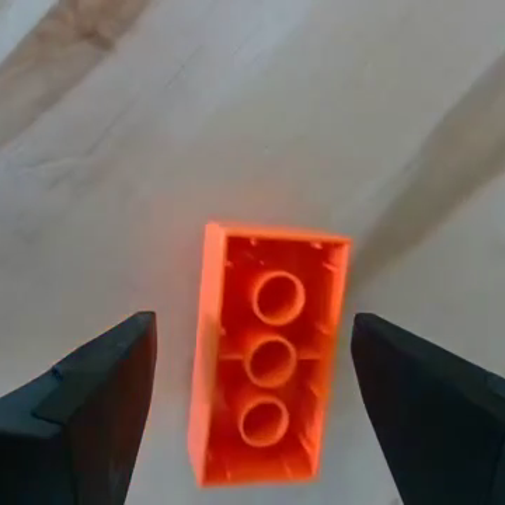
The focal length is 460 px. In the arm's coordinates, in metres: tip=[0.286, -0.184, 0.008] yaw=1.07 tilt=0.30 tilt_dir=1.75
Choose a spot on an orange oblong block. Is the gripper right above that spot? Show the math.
Orange oblong block: at (268, 357)
Where the gripper would land: (262, 334)
Offset right in the picture ≈ 0.003 m
Offset up in the picture ≈ -0.007 m
Picture right, in the arm's axes = (cos(yaw), sin(yaw)) = (cos(1.07), sin(1.07)) = (0.480, 0.877)
Picture up, in the arm's axes = (-sin(yaw), cos(yaw)) = (-0.877, 0.480)
Move = offset right × picture right + offset up × picture up = 0.003 × (0.480, 0.877) + (-0.007) × (-0.877, 0.480) = (0.008, -0.001) m
New position = tip + move = (0.286, -0.184) + (0.008, -0.001) = (0.294, -0.185) m
Length of the move = √(0.008² + (-0.001)²) = 0.008 m
Lined up (within 0.02 m)? 0.008 < 0.02, so yes
